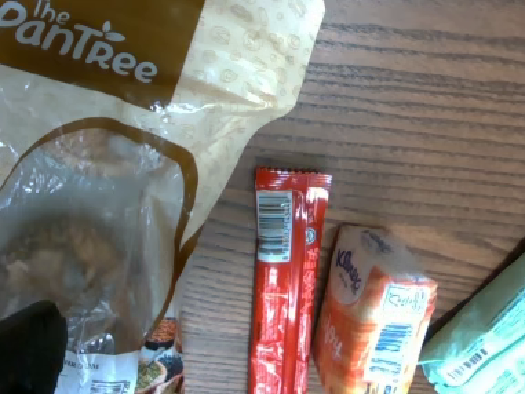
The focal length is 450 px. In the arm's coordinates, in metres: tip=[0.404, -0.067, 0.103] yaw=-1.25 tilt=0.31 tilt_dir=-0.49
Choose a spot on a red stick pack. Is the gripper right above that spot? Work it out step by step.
Red stick pack: at (290, 190)
Going straight down, the gripper lands at: (234, 186)
Offset right in the image ≈ 0.023 m
Offset up in the image ≈ -0.001 m
Image right, in the arm's axes = (cos(yaw), sin(yaw)) = (cos(-1.25), sin(-1.25)) = (0.315, -0.949)
Image up, in the arm's axes = (-sin(yaw), cos(yaw)) = (0.949, 0.315)
Move = offset right × image right + offset up × image up = 0.023 × (0.315, -0.949) + (-0.001) × (0.949, 0.315) = (0.006, -0.022) m
Target = tip + move = (0.404, -0.067) + (0.006, -0.022) = (0.410, -0.089) m
Length of the move = √(0.006² + (-0.022)²) = 0.023 m
Lined up (within 0.02 m)? 0.023 ≥ 0.02, so no
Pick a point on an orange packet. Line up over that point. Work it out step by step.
Orange packet: at (379, 301)
Going straight down, the gripper lands at: (234, 186)
Offset right in the image ≈ 0.049 m
Offset up in the image ≈ -0.034 m
Image right, in the arm's axes = (cos(yaw), sin(yaw)) = (cos(-1.25), sin(-1.25)) = (0.315, -0.949)
Image up, in the arm's axes = (-sin(yaw), cos(yaw)) = (0.949, 0.315)
Move = offset right × image right + offset up × image up = 0.049 × (0.315, -0.949) + (-0.034) × (0.949, 0.315) = (-0.017, -0.057) m
Target = tip + move = (0.404, -0.067) + (-0.017, -0.057) = (0.387, -0.124) m
Length of the move = √((-0.017)² + (-0.057)²) = 0.059 m
Lined up before moving (within 0.02 m)? 0.059 ≥ 0.02, so no
